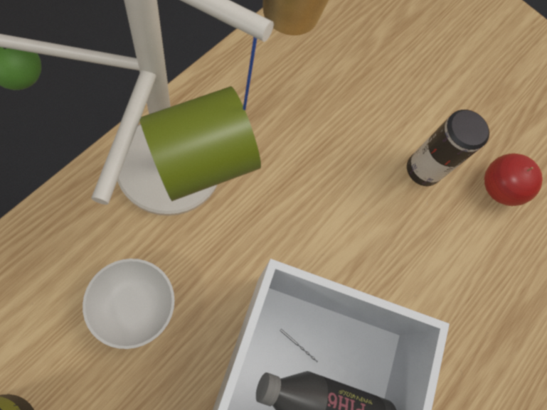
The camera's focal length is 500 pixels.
### Compared to the surface at (383, 325), how much farther from the lens is the surface at (165, 32)?
120.3 cm

### How far is it from the bottle at (318, 396) over to the ball at (13, 67)?
40.4 cm

### Compared with the bottle at (318, 396), is the surface at (195, 92) closer to the camera?
no

### Report the point-to-point distance between the surface at (195, 92) and the mug at (201, 143).
31.9 cm

